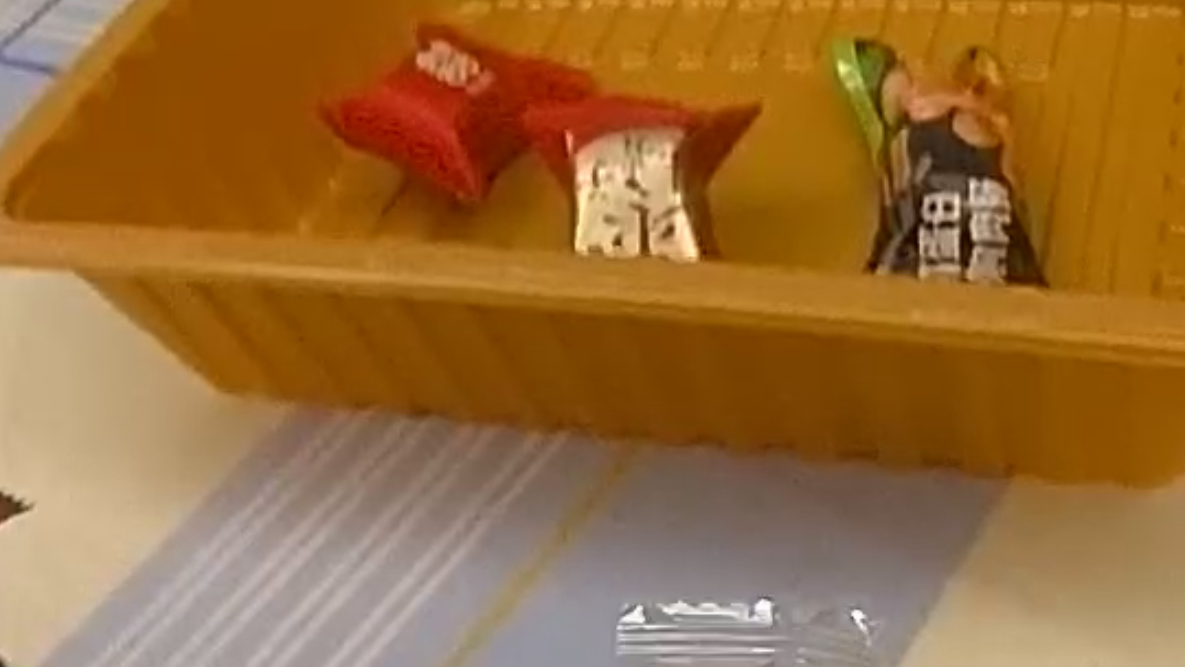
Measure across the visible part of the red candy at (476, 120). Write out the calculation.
Actual span ≈ 3.4 cm
Edge pixels: (413, 55), (512, 157)
Span in the image = √((512 − 413)² + (157 − 55)²) = 142 px
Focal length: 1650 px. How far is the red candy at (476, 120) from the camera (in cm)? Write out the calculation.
Depth = focal length × actual span ÷ span in the image = 1650 × 3.4 ÷ 142 = 39.5 cm
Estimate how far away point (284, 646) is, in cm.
29.6
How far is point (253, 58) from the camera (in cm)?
38.5
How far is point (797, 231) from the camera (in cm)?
36.3
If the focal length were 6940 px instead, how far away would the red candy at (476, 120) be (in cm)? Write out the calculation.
Depth = focal length × actual span ÷ span in the image = 6940 × 3.4 ÷ 142 = 166.2 cm
